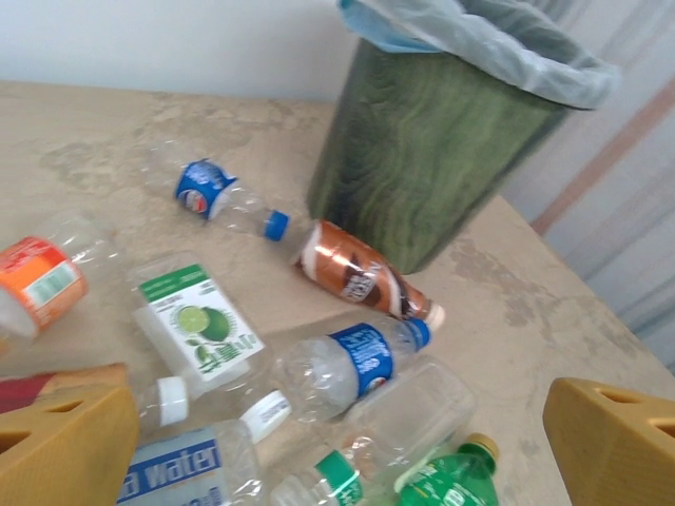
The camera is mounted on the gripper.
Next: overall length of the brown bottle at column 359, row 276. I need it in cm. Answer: About 16.2cm
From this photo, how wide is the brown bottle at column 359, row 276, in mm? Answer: About 49mm
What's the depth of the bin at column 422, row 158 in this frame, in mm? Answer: About 362mm
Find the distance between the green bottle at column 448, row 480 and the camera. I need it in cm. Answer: About 30.0cm
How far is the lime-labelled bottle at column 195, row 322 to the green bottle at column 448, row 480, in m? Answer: About 0.220m
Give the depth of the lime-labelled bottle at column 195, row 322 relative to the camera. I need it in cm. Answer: About 30.4cm
